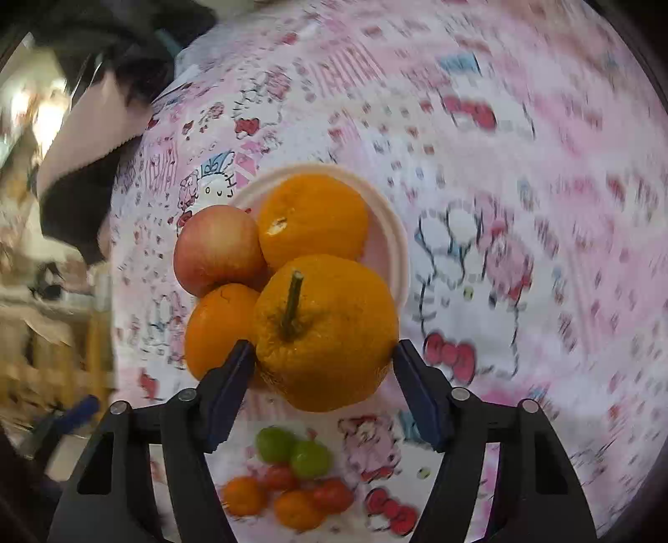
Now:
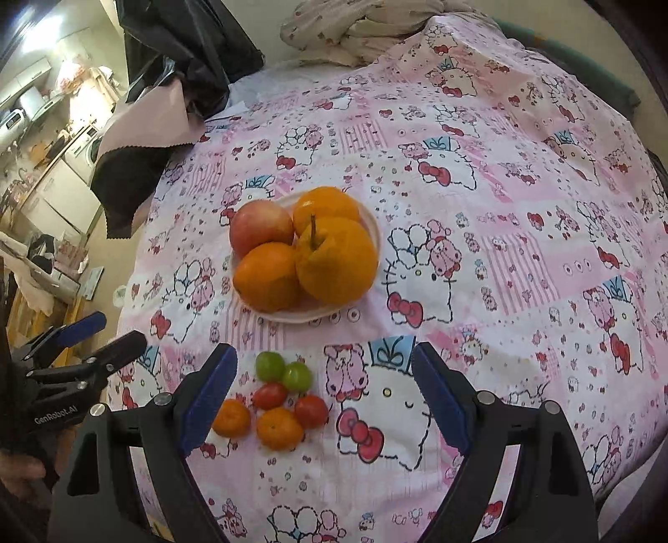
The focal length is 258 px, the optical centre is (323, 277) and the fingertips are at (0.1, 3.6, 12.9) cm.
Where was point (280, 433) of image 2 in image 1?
[299, 521]
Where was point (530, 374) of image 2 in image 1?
[596, 435]
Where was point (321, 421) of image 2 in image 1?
[345, 506]
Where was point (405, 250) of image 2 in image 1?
[444, 254]
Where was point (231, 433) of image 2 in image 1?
[249, 512]
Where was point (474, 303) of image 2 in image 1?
[548, 341]
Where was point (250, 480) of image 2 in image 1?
out of view
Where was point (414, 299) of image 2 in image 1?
[463, 338]
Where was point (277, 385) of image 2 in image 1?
[287, 468]
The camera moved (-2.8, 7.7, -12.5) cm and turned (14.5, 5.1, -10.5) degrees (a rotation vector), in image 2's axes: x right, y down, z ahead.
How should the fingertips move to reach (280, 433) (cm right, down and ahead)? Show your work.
In image 1: (299, 521)
Lens distortion: too large to triangulate
Depth by eye ≈ 20.5 cm
Right of the camera ≈ -4.0 cm
Down from the camera ≈ 14.4 cm
Offset = (right, down, depth) - fingertips = (-4.0, 14.4, 20.5) - (0.1, 3.6, 12.9) = (-4.1, 10.8, 7.6) cm
Between the fingers? no
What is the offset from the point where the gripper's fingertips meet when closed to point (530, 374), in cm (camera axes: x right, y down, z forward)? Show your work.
In image 1: (596, 435)
Lens distortion: too large to triangulate
Depth by eye ≈ 18.0 cm
Right of the camera ≈ 20.6 cm
Down from the camera ≈ 9.6 cm
Offset = (right, down, depth) - fingertips = (20.6, 9.6, 18.0) - (0.1, 3.6, 12.9) = (20.5, 6.0, 5.1) cm
Between the fingers? no
